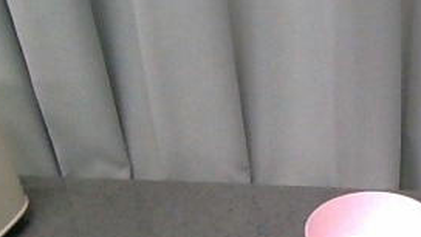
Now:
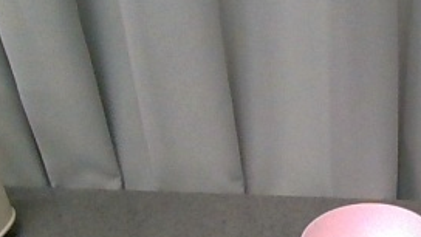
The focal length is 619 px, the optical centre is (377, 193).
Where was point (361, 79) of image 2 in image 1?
[365, 71]
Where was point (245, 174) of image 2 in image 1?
[251, 164]
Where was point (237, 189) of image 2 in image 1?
[243, 179]
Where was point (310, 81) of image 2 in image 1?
[315, 73]
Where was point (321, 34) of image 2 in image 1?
[326, 27]
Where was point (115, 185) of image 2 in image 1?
[124, 174]
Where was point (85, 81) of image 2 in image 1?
[97, 72]
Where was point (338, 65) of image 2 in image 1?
[342, 58]
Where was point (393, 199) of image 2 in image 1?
[396, 188]
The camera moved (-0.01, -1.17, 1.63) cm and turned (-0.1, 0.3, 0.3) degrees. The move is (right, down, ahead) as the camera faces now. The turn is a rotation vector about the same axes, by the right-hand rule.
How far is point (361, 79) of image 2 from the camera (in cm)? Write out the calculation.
In image 1: (365, 71)
Lens distortion: small
Corrected for the turn = (365, 71) rotated by (0.1, -0.3, -0.3) degrees = (361, 70)
Disparity in y = 70 - 79 = -9 px, too small to triangulate
Depth ≈ 60.5 cm
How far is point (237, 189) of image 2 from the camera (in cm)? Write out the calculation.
In image 1: (243, 179)
Lens distortion: small
Corrected for the turn = (243, 179) rotated by (0.1, -0.3, -0.3) degrees = (240, 179)
Disparity in y = 179 - 189 = -10 px
Pixels from centre = 179 - 193 = -14 px
Depth = (focal length * move down - pixels from centre * move ahead) / disparity = (619 * (-1.17) - (-14) * 1.63) / (-10) = (-724.23 - (-22.82)) / (-10) = -701.41 / (-10) = 70.1 cm
